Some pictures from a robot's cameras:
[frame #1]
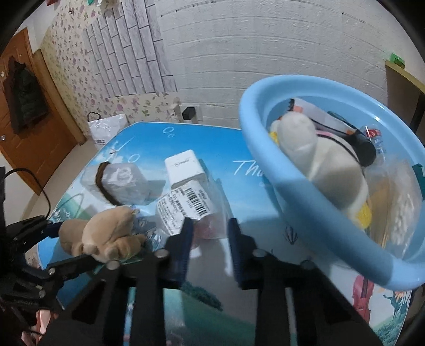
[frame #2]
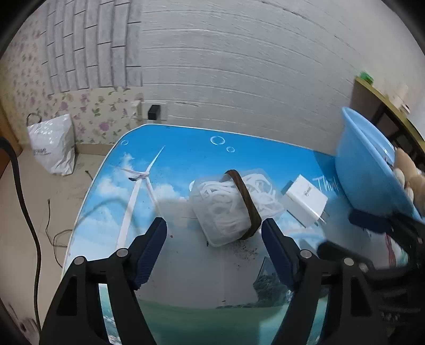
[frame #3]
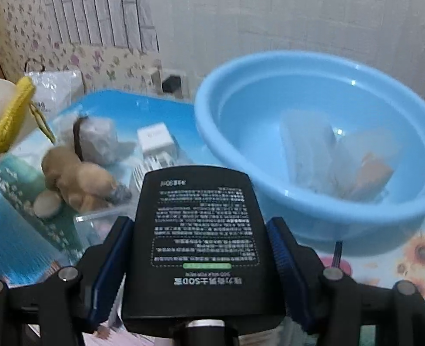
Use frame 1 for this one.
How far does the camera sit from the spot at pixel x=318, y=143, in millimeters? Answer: 84
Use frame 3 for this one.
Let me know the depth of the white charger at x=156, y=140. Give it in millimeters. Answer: 297
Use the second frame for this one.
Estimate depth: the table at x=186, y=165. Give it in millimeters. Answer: 183
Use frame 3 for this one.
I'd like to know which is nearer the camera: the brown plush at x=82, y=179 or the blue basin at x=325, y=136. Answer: brown plush
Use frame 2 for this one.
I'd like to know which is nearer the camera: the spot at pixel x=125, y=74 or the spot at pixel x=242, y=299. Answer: spot at pixel x=242, y=299
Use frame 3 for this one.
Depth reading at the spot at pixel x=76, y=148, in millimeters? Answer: 276
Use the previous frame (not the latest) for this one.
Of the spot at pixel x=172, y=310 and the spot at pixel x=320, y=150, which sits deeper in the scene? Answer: spot at pixel x=320, y=150
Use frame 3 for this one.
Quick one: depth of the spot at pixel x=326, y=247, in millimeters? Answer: 222
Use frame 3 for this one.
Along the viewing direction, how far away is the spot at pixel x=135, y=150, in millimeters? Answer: 327
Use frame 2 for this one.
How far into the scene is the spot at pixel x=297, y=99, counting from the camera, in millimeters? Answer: 568
